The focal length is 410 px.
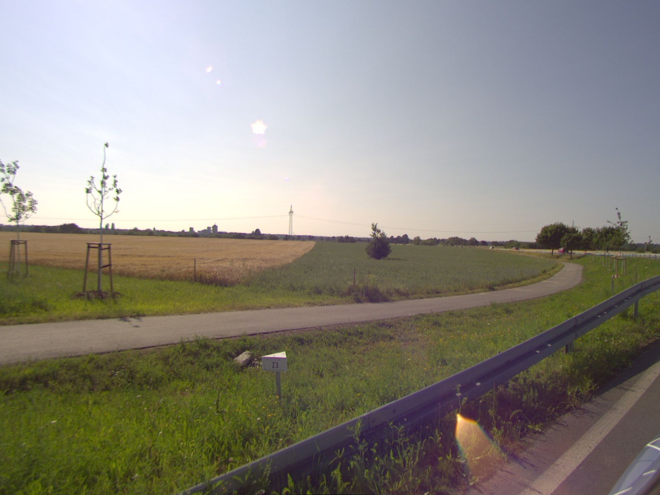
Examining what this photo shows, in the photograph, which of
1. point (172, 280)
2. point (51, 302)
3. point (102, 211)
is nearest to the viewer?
point (51, 302)

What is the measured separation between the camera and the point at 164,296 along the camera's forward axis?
14.5 meters

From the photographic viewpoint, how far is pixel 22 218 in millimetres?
20436

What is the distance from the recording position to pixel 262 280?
66.6 feet

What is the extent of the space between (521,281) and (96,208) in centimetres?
3163

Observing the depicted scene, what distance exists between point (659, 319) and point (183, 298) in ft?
42.2

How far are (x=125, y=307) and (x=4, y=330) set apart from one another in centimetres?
330

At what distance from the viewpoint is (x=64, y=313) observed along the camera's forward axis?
10.0 meters

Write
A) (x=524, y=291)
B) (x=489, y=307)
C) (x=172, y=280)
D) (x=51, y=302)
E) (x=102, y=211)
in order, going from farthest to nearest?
(x=524, y=291) → (x=172, y=280) → (x=489, y=307) → (x=102, y=211) → (x=51, y=302)

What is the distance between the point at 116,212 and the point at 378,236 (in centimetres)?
6452

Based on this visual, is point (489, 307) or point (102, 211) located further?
point (489, 307)

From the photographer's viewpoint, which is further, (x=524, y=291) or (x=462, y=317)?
(x=524, y=291)

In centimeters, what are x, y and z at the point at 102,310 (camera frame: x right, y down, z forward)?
(-572, 152, 1034)

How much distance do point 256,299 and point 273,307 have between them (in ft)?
4.13

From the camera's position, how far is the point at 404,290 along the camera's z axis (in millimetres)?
19745

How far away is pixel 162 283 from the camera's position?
18.4m

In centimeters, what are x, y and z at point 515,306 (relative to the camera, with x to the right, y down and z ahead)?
(736, 225, 1618)

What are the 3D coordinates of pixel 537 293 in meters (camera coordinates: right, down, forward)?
(12.06, 2.56, 23.72)

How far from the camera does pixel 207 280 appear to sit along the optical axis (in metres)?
19.2

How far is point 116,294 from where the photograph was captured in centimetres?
1373

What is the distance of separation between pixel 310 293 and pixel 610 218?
3395cm

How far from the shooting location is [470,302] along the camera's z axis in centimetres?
1729

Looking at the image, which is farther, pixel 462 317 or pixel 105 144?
pixel 105 144
